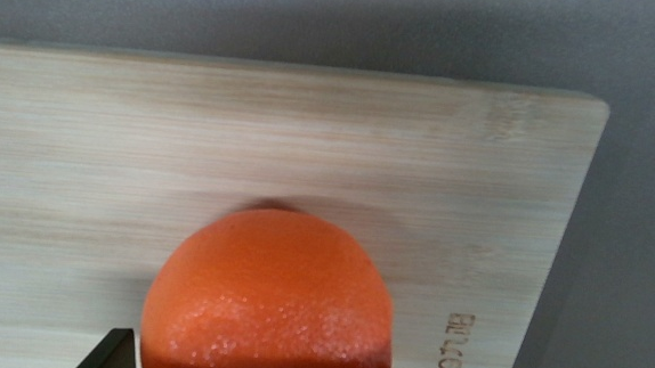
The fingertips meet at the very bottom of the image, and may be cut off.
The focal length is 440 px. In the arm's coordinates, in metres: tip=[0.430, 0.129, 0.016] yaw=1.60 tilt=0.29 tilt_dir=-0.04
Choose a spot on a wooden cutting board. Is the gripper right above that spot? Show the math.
Wooden cutting board: pixel (96, 162)
Spot straight below the gripper: (267, 336)
Error right in the picture ≈ -0.054 m
Error up in the picture ≈ 0.075 m
Picture right, in the arm's axes = (cos(yaw), sin(yaw)) = (cos(1.60), sin(1.60)) = (-0.029, 1.000)
Picture up, in the arm's axes = (-sin(yaw), cos(yaw)) = (-1.000, -0.029)
Move = error right * picture right + error up * picture up = -0.054 * (-0.029, 1.000) + 0.075 * (-1.000, -0.029) = (-0.073, -0.056) m
Goal = tip + move = (0.430, 0.129) + (-0.073, -0.056) = (0.357, 0.073) m
Distance to move = sqrt((-0.073)^2 + (-0.056)^2) = 0.092 m
Lined up (within 0.02 m)? 0.092 >= 0.02, so no
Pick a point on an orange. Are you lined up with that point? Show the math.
Orange: pixel (267, 333)
Spot straight below the gripper: (267, 336)
Error right in the picture ≈ 0.005 m
Error up in the picture ≈ 0.043 m
Picture right, in the arm's axes = (cos(yaw), sin(yaw)) = (cos(1.60), sin(1.60)) = (-0.029, 1.000)
Picture up, in the arm's axes = (-sin(yaw), cos(yaw)) = (-1.000, -0.029)
Move = error right * picture right + error up * picture up = 0.005 * (-0.029, 1.000) + 0.043 * (-1.000, -0.029) = (-0.043, 0.004) m
Goal = tip + move = (0.430, 0.129) + (-0.043, 0.004) = (0.387, 0.133) m
Distance to move = sqrt((-0.043)^2 + 0.004^2) = 0.043 m
Lined up (within 0.02 m)? 0.043 >= 0.02, so no
